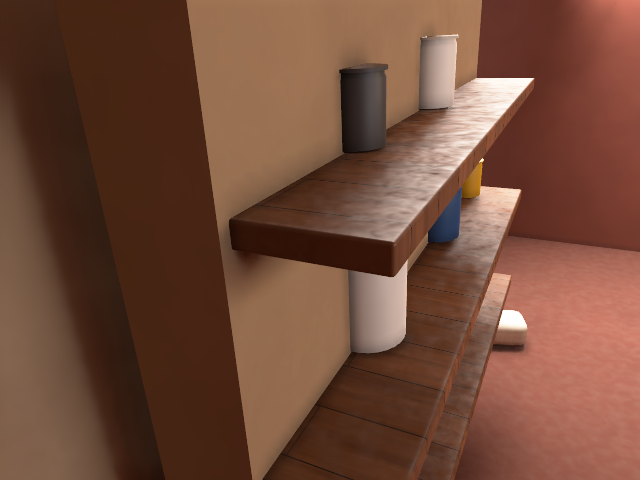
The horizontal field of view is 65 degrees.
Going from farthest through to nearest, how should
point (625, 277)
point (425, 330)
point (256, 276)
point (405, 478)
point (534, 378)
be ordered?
point (625, 277), point (534, 378), point (425, 330), point (405, 478), point (256, 276)

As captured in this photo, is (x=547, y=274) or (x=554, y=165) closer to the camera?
(x=547, y=274)

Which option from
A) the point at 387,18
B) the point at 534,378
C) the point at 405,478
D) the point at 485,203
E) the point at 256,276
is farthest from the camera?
the point at 534,378

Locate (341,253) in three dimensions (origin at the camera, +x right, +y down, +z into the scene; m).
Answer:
(0.022, 0.014, 0.519)

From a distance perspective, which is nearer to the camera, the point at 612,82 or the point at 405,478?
the point at 405,478

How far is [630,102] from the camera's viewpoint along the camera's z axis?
3079 millimetres

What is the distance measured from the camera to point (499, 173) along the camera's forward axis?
3586 mm

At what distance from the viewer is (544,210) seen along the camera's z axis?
11.627 feet

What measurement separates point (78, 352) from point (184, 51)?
56.4 centimetres

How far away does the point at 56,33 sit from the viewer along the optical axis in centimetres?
71.3

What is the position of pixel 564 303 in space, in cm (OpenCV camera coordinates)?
(138.2, 35.9, 281.4)

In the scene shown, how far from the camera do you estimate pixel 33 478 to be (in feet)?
2.55

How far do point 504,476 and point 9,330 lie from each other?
1685 millimetres

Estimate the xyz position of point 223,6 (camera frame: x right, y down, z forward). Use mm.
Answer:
(-100, -241, 514)

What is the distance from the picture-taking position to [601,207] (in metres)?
3.37

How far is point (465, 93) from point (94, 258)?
112.2 centimetres

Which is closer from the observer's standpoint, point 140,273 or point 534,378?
point 140,273

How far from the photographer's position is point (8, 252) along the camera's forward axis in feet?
2.27

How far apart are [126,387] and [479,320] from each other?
1.24m

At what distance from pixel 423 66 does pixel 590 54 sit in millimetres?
2499

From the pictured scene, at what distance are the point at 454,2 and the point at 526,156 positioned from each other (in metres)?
2.33

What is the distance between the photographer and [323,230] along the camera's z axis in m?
0.53

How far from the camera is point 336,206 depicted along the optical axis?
595 millimetres
